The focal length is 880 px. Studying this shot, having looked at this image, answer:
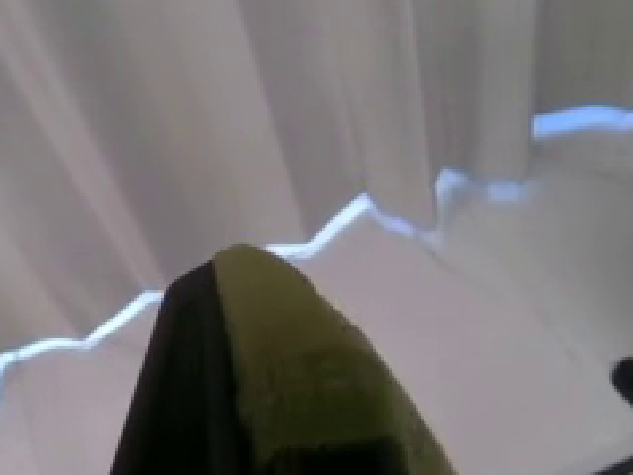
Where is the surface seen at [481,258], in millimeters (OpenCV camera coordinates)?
(252, 36, 1445)

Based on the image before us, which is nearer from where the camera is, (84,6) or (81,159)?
(84,6)

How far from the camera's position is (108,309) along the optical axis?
1426 mm

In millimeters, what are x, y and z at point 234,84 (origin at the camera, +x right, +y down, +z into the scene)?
(-113, -205, 1188)

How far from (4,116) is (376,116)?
547 millimetres

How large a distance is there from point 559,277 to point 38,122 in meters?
0.808

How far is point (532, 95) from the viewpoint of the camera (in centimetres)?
136.9

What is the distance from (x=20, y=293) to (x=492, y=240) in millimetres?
757

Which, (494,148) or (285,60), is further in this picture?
(494,148)

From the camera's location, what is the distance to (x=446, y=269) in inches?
56.66

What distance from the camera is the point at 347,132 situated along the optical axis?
1.373 metres

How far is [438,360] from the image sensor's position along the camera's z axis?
1341 millimetres

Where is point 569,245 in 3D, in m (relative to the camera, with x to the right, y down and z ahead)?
(0.381, 0.016, 1.437)

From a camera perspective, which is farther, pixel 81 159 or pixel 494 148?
pixel 494 148

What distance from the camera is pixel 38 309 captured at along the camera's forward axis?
1363 millimetres

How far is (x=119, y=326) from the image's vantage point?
4.758ft

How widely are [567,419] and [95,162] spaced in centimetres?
73.5

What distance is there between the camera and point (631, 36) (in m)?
1.430

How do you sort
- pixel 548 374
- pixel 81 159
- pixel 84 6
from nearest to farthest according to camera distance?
pixel 84 6 < pixel 81 159 < pixel 548 374

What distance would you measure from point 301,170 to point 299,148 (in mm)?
46

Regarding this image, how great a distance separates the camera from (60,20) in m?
0.986

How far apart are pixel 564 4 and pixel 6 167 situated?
2.656ft

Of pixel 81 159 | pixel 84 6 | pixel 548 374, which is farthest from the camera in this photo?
pixel 548 374
